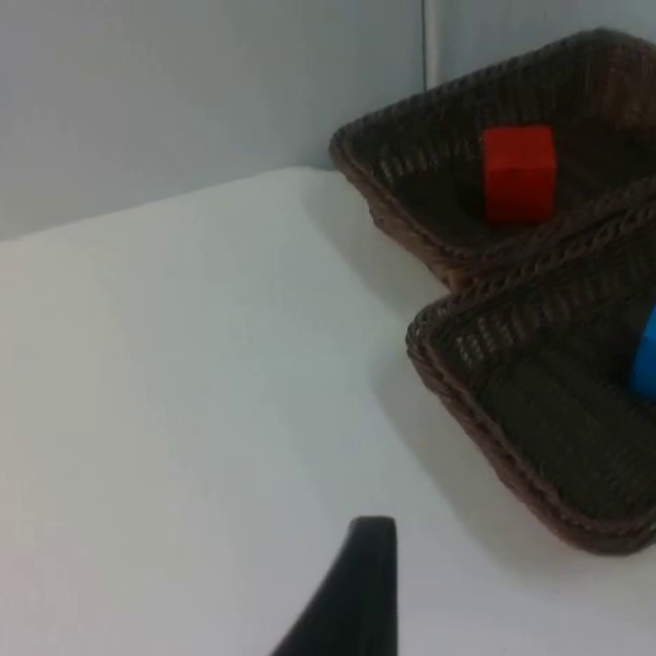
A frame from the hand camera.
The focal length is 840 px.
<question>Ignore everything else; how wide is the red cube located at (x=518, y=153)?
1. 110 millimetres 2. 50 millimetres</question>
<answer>2</answer>
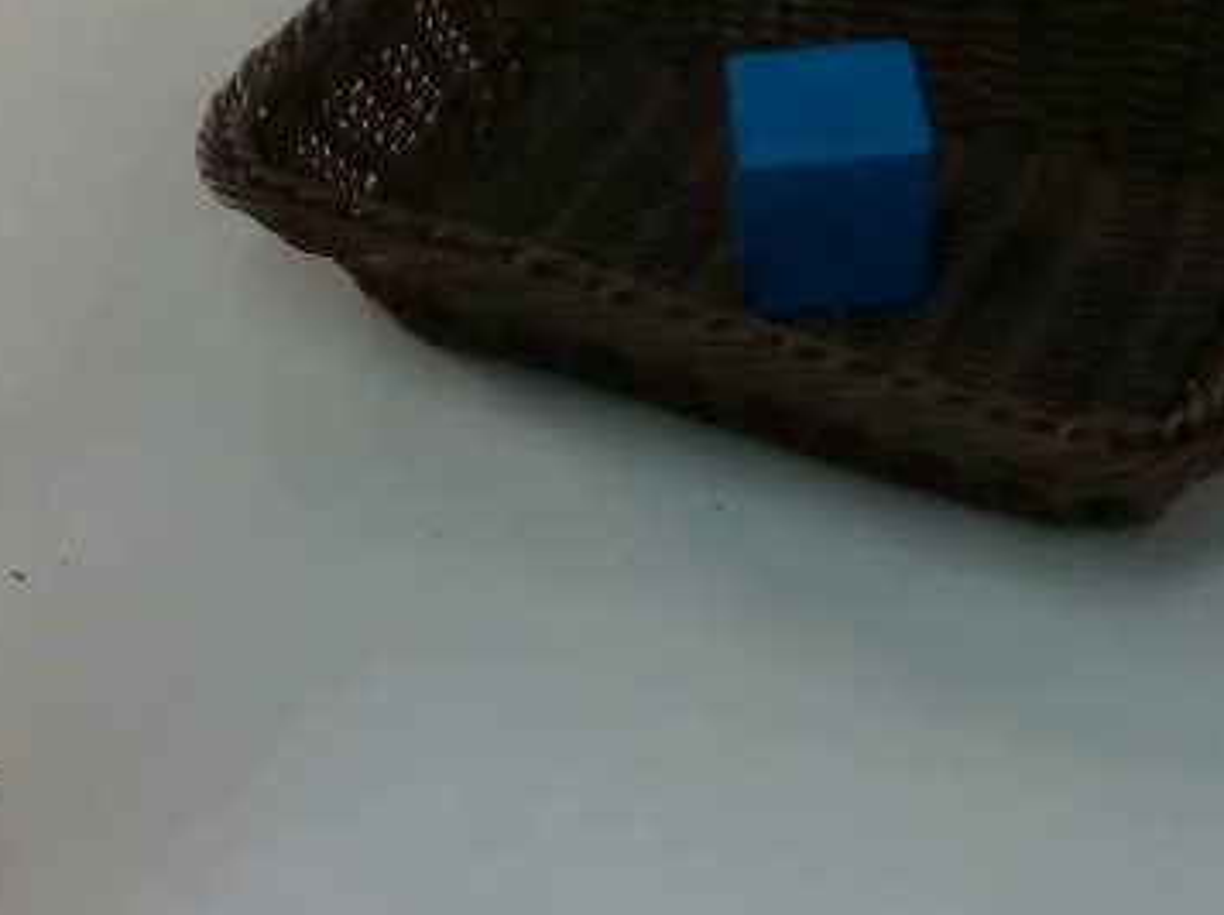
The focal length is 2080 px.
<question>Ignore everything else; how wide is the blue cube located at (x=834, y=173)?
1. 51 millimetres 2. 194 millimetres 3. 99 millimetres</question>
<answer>1</answer>
